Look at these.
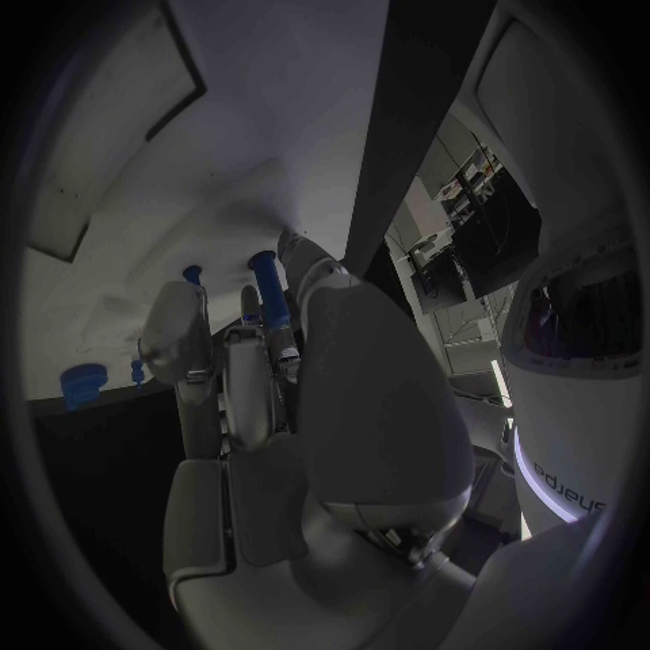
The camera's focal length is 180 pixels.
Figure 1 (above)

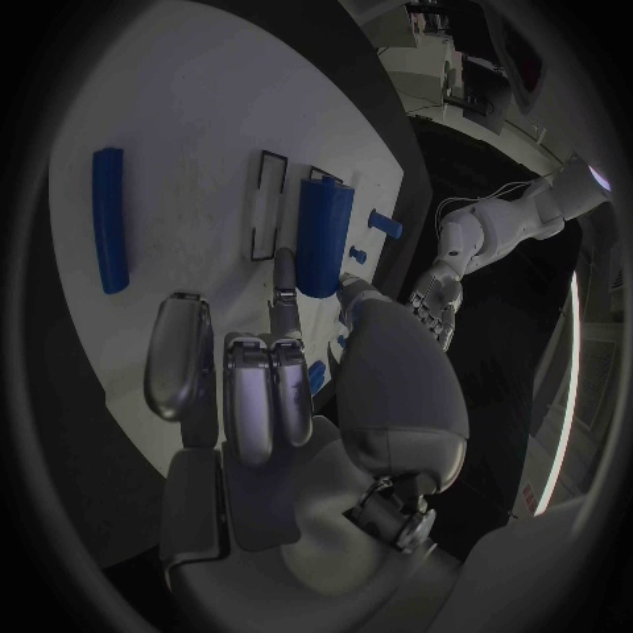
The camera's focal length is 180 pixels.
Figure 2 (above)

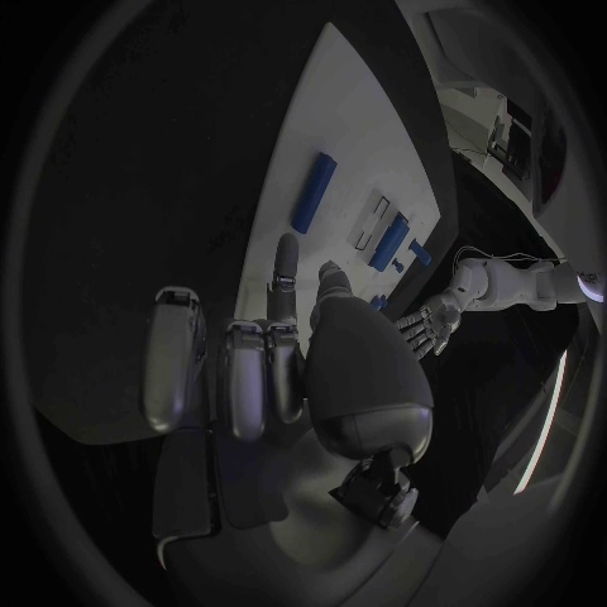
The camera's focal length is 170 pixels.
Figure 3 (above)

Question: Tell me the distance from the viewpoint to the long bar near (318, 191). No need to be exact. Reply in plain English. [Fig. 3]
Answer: The depth of the long bar near (318, 191) is 11 centimetres.

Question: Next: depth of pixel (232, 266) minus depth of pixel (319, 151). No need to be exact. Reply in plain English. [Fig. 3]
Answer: The depth gap between pixel (319, 151) and the farther pixel (232, 266) is 3 centimetres.

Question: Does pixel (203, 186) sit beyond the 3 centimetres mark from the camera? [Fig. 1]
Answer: Yes.

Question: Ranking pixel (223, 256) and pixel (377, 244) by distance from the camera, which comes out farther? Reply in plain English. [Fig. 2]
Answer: Of pixel (223, 256) and pixel (377, 244), the camera is farther from pixel (377, 244).

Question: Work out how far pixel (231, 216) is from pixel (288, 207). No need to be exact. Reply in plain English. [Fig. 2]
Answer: A straight line from pixel (231, 216) to pixel (288, 207) would be 4 centimetres long.

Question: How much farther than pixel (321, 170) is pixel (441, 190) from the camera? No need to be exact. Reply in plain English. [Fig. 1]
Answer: The depth gap between pixel (321, 170) and the farther pixel (441, 190) is 62 centimetres.

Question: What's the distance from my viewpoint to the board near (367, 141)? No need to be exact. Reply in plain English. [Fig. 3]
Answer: From where the picture was taken, the board near (367, 141) is about 12 centimetres away.

